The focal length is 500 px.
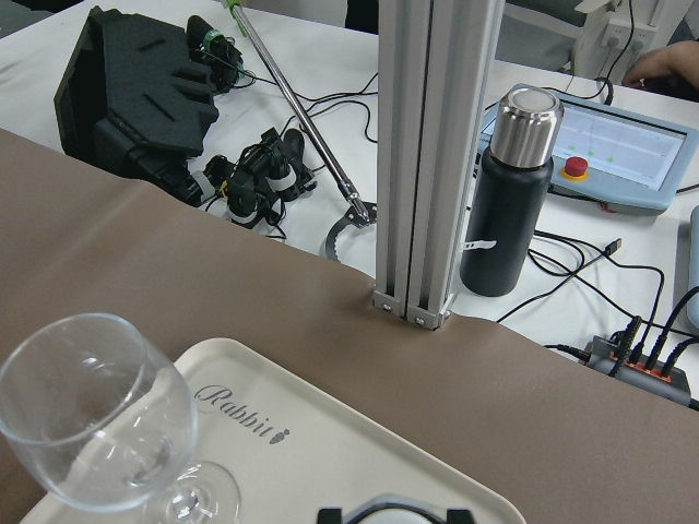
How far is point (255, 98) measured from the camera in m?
0.933

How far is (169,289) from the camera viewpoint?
1.635 ft

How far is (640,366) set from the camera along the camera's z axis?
0.511 metres

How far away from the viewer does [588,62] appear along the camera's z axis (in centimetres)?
185.9

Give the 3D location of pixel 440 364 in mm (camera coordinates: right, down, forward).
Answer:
(77, 89, 431)

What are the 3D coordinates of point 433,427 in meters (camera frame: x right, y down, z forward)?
(0.064, 0.131, 0.395)

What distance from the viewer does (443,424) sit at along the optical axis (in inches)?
15.61

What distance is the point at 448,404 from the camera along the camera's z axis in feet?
1.336

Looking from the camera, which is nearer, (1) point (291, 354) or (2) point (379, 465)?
(2) point (379, 465)

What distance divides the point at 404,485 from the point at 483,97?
0.271 m

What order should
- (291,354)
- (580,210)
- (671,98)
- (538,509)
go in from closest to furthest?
1. (538,509)
2. (291,354)
3. (580,210)
4. (671,98)

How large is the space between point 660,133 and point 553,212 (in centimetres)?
23.3

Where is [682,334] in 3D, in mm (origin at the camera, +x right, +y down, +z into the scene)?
(364, 82, 554)

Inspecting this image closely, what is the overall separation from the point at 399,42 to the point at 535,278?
42.3cm

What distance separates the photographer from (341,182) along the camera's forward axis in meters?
0.716

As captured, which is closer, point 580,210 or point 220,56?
point 580,210

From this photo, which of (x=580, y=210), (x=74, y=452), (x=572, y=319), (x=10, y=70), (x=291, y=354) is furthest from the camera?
(x=10, y=70)

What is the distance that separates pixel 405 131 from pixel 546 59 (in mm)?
1664

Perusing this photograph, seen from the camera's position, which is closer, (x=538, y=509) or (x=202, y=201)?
(x=538, y=509)

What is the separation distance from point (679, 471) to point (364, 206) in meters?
0.456

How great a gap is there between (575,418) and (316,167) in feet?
1.719

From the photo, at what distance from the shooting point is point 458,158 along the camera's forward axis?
31.7 centimetres

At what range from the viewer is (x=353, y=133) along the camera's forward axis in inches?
33.46
